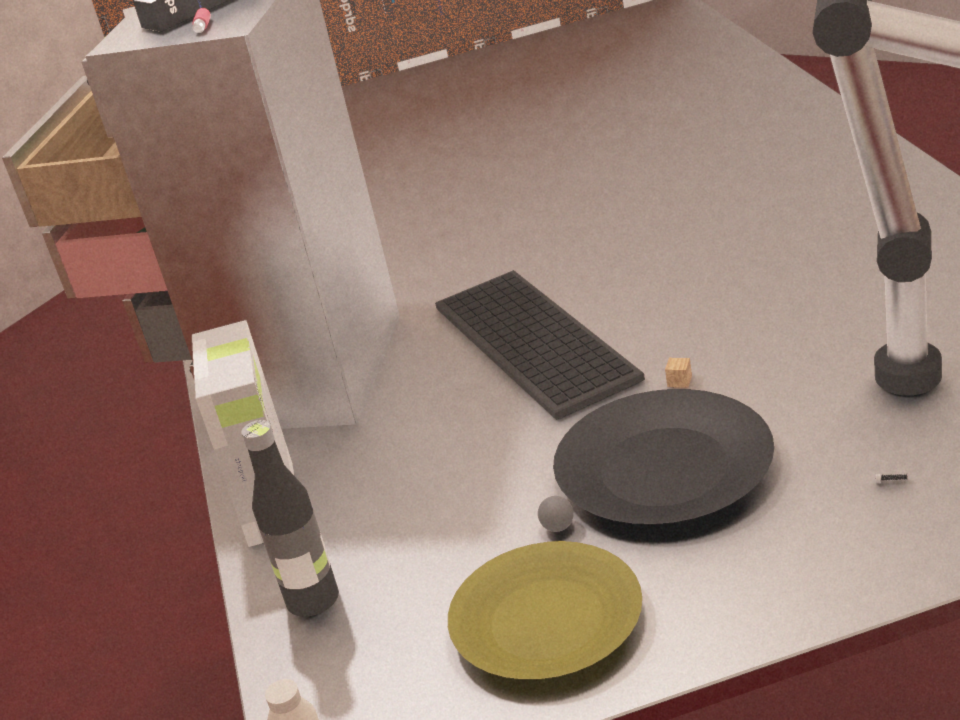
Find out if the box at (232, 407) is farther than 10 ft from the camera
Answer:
No.
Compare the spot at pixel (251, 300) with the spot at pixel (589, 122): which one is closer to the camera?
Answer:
The spot at pixel (251, 300).
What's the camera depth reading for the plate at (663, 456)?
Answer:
5.4 ft.
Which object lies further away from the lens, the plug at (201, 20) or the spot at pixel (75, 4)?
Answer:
The spot at pixel (75, 4).
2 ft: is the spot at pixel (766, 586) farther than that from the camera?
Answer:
Yes.
